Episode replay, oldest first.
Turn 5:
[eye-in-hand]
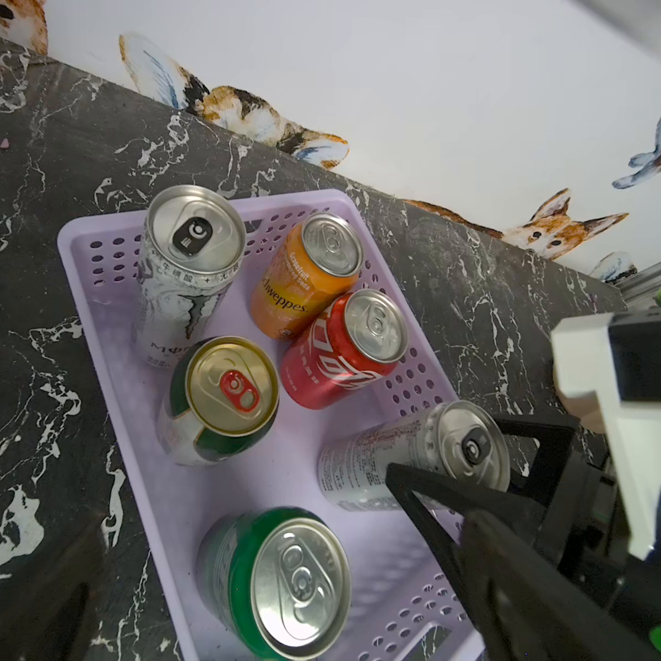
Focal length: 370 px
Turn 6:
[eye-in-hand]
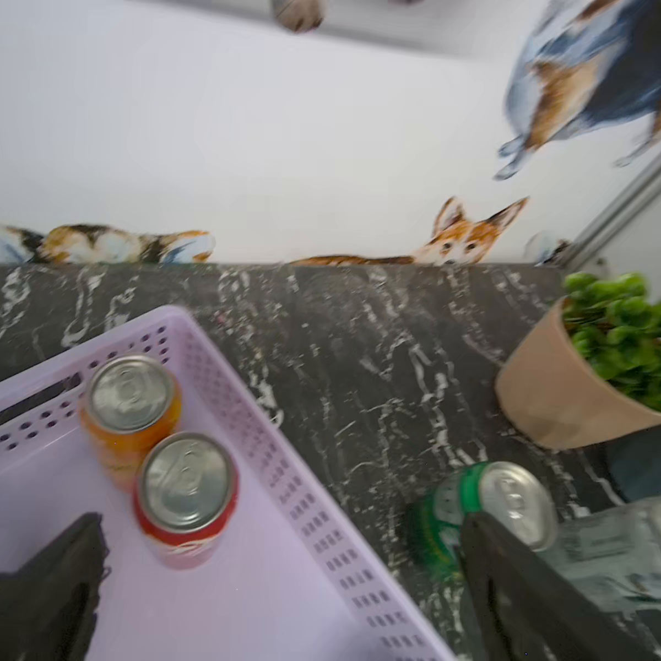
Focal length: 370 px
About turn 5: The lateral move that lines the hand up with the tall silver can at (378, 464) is 6.1 cm right.
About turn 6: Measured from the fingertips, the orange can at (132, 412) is 17.3 cm away.
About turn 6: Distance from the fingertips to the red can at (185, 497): 14.1 cm.
